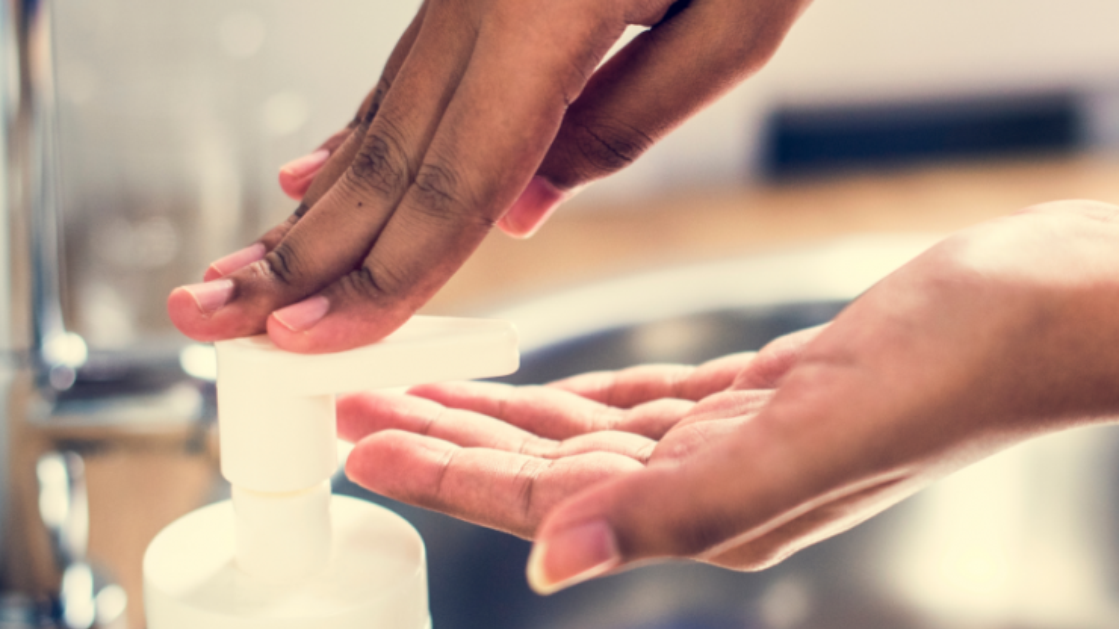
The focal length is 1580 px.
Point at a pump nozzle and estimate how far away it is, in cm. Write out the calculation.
Location: (304, 427)
Endpoints: (235, 499), (502, 321)
Apparent size = sqrt((502 - 235)^2 + (499 - 321)^2) = 321 px
Physical size: about 6.2 cm
Distance = focal length * physical size / apparent size = 1580 * 6.2 / 321 = 30.5 cm
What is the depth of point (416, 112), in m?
0.365
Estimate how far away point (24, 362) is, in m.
0.431
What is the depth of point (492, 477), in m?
0.328
